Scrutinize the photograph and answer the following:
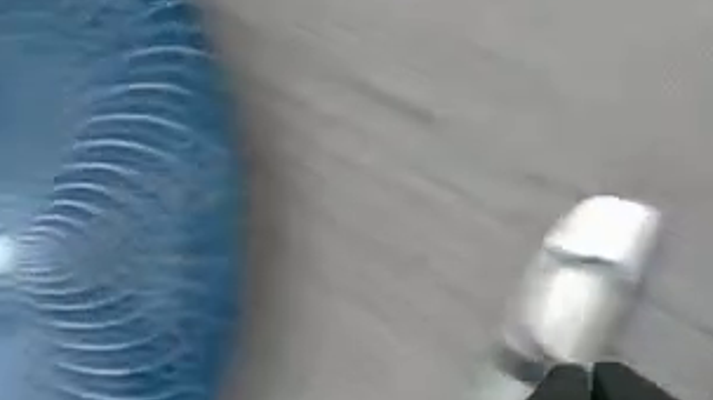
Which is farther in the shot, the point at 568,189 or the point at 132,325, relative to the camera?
the point at 132,325

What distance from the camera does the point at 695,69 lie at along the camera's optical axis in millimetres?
148

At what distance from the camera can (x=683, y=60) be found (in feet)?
0.491

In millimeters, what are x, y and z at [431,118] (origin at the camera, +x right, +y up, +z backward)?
(18, 19, -182)

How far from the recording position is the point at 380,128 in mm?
190

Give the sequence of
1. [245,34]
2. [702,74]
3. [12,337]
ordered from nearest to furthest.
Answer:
[702,74] < [245,34] < [12,337]

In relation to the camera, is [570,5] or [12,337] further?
[12,337]

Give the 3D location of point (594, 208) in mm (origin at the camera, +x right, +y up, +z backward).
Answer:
(51, -2, -157)

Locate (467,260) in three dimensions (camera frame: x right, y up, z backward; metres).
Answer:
(0.026, -0.014, -0.172)

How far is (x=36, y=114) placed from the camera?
249mm

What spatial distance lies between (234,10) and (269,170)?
46 mm

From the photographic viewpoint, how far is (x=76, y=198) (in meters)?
0.242

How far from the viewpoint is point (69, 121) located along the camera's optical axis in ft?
0.796

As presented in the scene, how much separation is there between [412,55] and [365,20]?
0.056ft

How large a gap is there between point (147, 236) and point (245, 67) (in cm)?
5.4

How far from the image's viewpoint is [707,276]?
0.464 feet

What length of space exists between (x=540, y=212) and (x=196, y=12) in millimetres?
118

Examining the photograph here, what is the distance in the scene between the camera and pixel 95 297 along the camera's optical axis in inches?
9.24

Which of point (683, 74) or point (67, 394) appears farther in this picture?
point (67, 394)

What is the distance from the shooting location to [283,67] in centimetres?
20.9

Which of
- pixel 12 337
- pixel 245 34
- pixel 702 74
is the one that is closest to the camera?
pixel 702 74
